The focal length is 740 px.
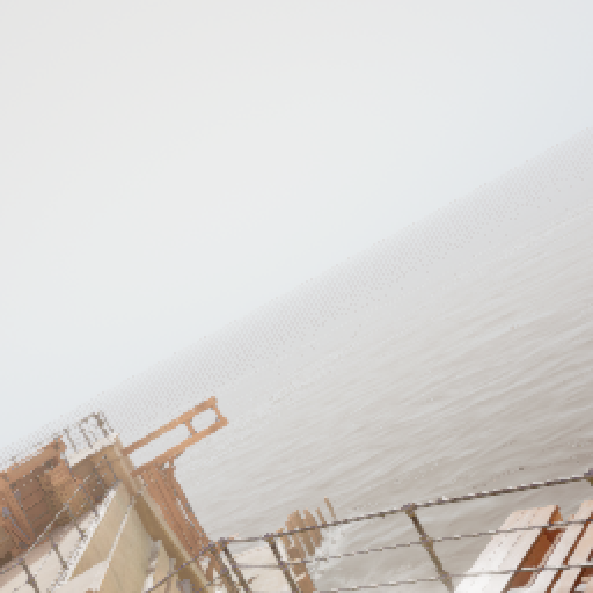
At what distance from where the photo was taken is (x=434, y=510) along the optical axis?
1244 inches

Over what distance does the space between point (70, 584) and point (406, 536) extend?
1967 centimetres

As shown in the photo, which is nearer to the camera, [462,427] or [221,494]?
[462,427]

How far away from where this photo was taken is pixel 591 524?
688 centimetres

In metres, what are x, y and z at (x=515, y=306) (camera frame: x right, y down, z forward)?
(19.14, 0.72, 63.51)

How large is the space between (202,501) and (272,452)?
6.56 meters

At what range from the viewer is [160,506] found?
2494 cm

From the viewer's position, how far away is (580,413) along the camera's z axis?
3255 cm

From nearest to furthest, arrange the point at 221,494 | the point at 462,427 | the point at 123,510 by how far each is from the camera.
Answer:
the point at 123,510 → the point at 462,427 → the point at 221,494

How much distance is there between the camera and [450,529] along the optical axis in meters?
29.0

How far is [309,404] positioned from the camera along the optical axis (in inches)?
2906

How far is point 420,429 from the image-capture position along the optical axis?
144 ft

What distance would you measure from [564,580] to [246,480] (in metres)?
51.9

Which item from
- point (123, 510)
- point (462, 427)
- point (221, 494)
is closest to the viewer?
point (123, 510)

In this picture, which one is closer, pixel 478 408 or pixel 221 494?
pixel 478 408

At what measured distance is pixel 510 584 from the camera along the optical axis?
6821 millimetres

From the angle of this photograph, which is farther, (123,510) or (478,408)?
(478,408)

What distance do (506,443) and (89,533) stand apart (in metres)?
21.9

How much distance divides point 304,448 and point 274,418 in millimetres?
21096

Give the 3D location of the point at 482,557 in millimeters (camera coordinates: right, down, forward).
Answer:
(1859, 2517, 7486)

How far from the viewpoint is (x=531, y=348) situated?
156 ft

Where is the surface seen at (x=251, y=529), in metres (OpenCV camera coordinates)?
(-2.36, 12.94, 44.03)

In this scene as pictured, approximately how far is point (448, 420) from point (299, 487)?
406 inches
